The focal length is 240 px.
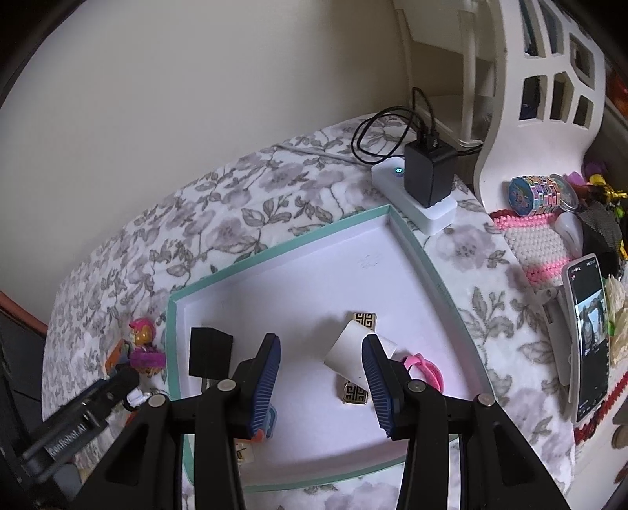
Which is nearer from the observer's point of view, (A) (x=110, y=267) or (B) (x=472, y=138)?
(B) (x=472, y=138)

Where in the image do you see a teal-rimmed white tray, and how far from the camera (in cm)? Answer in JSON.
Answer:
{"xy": [424, 255], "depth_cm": 20.9}

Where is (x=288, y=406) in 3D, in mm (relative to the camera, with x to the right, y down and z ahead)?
(-27, 119, 199)

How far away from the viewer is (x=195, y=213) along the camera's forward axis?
0.38 m

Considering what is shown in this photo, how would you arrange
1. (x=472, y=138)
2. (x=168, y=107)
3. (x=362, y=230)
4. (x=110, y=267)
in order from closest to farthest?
(x=362, y=230), (x=472, y=138), (x=168, y=107), (x=110, y=267)

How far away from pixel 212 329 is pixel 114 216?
53.7cm

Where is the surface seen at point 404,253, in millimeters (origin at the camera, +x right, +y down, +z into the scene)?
(90, -25, 243)

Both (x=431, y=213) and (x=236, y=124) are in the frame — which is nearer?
(x=431, y=213)

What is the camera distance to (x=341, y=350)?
17.0cm

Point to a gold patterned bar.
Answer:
(364, 319)

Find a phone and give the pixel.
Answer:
(588, 337)

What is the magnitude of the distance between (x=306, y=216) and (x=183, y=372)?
246mm

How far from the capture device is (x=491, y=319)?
0.19m

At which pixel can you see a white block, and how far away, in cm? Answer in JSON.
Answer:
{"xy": [355, 349], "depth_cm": 16.9}

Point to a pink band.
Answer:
(426, 367)

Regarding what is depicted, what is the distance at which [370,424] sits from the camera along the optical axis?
0.573ft

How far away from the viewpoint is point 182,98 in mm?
314

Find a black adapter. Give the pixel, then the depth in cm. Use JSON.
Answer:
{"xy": [428, 178], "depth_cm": 19.7}

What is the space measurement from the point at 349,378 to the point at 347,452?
77 millimetres

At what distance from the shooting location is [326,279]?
0.823 ft

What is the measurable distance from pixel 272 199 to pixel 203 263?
0.434ft

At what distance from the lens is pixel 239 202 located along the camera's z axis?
0.36 meters

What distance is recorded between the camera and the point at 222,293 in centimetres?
27.6
